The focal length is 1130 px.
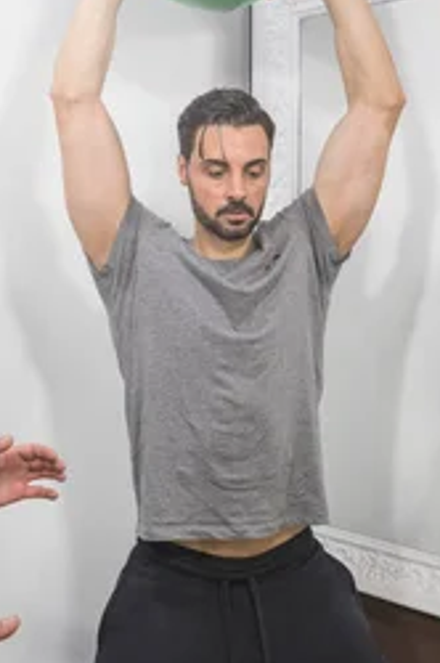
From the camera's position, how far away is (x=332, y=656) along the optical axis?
6.23 feet

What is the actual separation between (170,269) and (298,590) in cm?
59

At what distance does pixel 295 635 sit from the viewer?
189cm

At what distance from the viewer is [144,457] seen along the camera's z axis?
1.90 m

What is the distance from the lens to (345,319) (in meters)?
2.49

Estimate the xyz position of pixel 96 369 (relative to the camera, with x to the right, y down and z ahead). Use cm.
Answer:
(-27, 8, 244)

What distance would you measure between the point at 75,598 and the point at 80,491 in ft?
0.77

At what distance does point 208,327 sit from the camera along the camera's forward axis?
1.84 m

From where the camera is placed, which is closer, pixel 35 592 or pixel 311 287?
pixel 311 287

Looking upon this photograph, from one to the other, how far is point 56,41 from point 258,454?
1006mm

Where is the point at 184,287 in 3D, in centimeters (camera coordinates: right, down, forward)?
(-6, -7, 187)

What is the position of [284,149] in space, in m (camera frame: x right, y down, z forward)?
(0.15, -0.40, 2.55)

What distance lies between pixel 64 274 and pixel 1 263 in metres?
0.15

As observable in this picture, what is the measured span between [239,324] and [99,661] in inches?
25.0

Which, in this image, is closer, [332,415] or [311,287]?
[311,287]

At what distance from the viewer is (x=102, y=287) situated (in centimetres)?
193

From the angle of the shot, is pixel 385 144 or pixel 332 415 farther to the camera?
pixel 332 415

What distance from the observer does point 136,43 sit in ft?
8.11

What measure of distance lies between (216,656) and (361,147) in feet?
2.93

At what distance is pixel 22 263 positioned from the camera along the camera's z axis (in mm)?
2307

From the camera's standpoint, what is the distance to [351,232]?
197 centimetres
